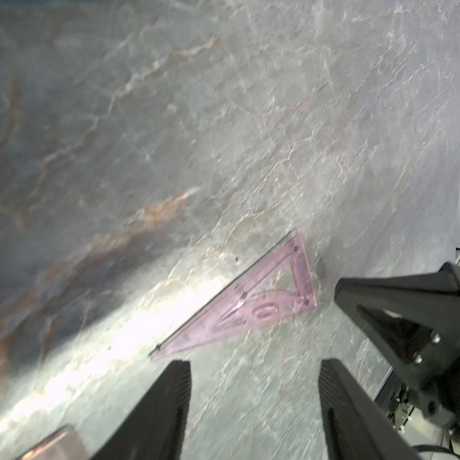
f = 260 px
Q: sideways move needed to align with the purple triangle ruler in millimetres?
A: Right by 13 mm.
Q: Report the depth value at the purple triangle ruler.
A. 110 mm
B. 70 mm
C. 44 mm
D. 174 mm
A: D.
